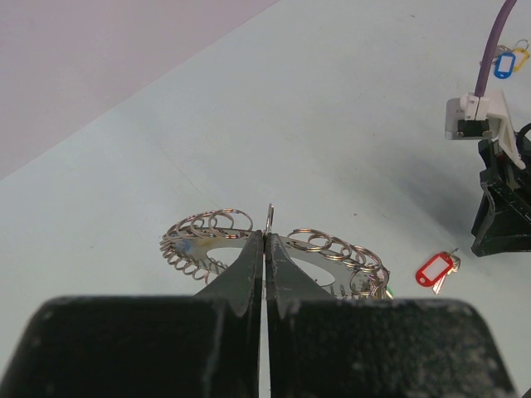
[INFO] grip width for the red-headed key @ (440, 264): 0.023 metres.
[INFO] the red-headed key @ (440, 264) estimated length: 0.050 metres.
